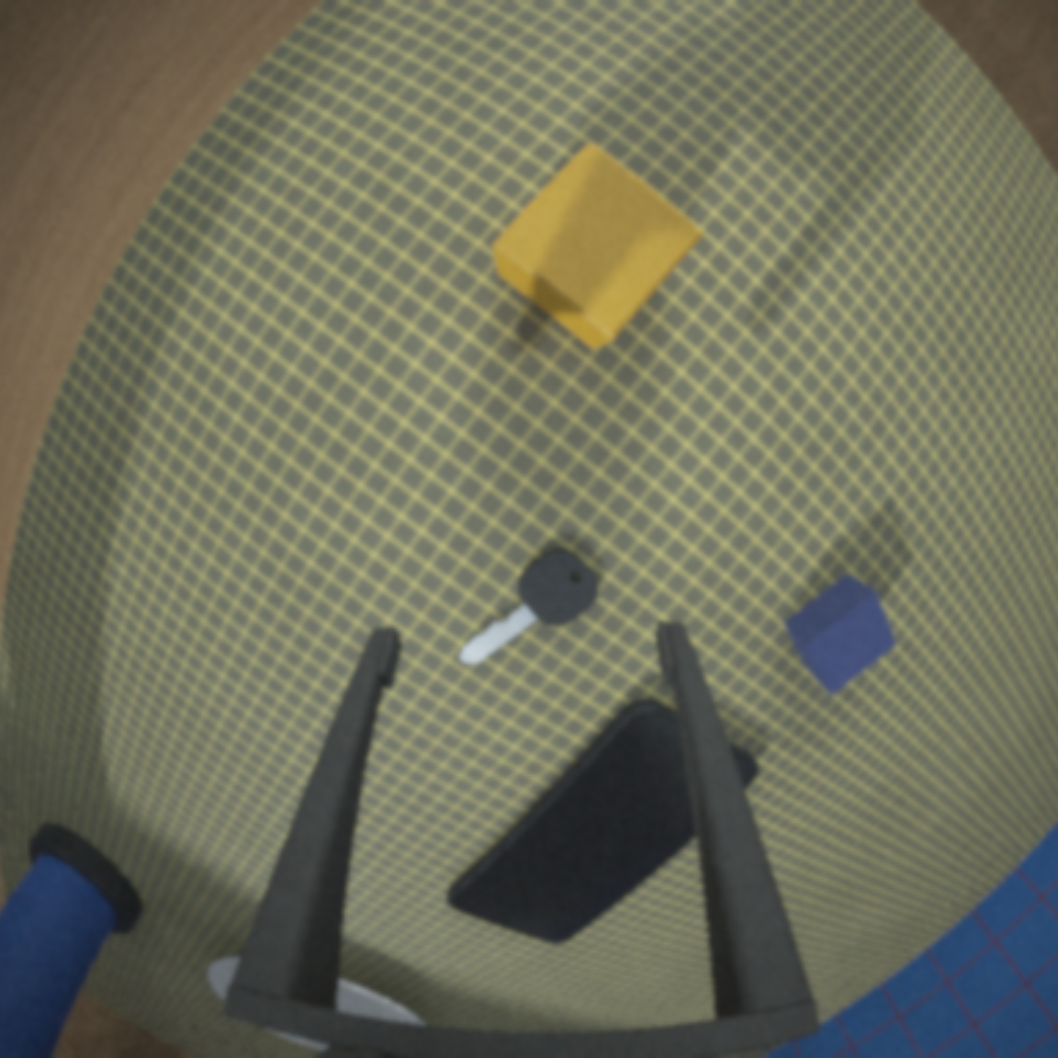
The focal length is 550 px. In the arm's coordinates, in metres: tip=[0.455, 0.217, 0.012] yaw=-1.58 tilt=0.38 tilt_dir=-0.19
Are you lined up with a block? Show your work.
Block: at (841, 632)
Spot straight below the gripper: (524, 566)
Offset right in the picture ≈ 0.108 m
Offset up in the picture ≈ -0.026 m
Picture right, in the arm's axes = (cos(yaw), sin(yaw)) = (cos(-1.58), sin(-1.58)) = (-0.009, -1.000)
Picture up, in the arm's axes = (-sin(yaw), cos(yaw)) = (1.000, -0.009)
Move = offset right × picture right + offset up × picture up = 0.108 × (-0.009, -1.000) + (-0.026) × (1.000, -0.009) = (-0.027, -0.108) m
Target = tip + move = (0.455, 0.217) + (-0.027, -0.108) = (0.428, 0.109) m
Length of the move = √((-0.027)² + (-0.108)²) = 0.111 m
Lined up (within 0.02 m)? 0.111 ≥ 0.02, so no
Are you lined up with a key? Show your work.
Key: at (541, 599)
Spot straight below the gripper: (524, 566)
Offset right in the picture ≈ 0.005 m
Offset up in the picture ≈ -0.011 m
Picture right, in the arm's axes = (cos(yaw), sin(yaw)) = (cos(-1.58), sin(-1.58)) = (-0.009, -1.000)
Picture up, in the arm's axes = (-sin(yaw), cos(yaw)) = (1.000, -0.009)
Move = offset right × picture right + offset up × picture up = 0.005 × (-0.009, -1.000) + (-0.011) × (1.000, -0.009) = (-0.011, -0.005) m
Target = tip + move = (0.455, 0.217) + (-0.011, -0.005) = (0.444, 0.212) m
Length of the move = √((-0.011)² + (-0.005)²) = 0.012 m
Lined up (within 0.02 m)? 0.012 < 0.02, so yes
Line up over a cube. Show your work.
Cube: at (593, 246)
Spot straight below the gripper: (524, 566)
Offset right in the picture ≈ 0.020 m
Offset up in the picture ≈ 0.092 m
Picture right, in the arm's axes = (cos(yaw), sin(yaw)) = (cos(-1.58), sin(-1.58)) = (-0.009, -1.000)
Picture up, in the arm's axes = (-sin(yaw), cos(yaw)) = (1.000, -0.009)
Move = offset right × picture right + offset up × picture up = 0.020 × (-0.009, -1.000) + 0.092 × (1.000, -0.009) = (0.092, -0.021) m
Target = tip + move = (0.455, 0.217) + (0.092, -0.021) = (0.547, 0.196) m
Length of the move = √(0.092² + (-0.021)²) = 0.094 m
Already lined up (within 0.02 m)? 0.094 ≥ 0.02, so no
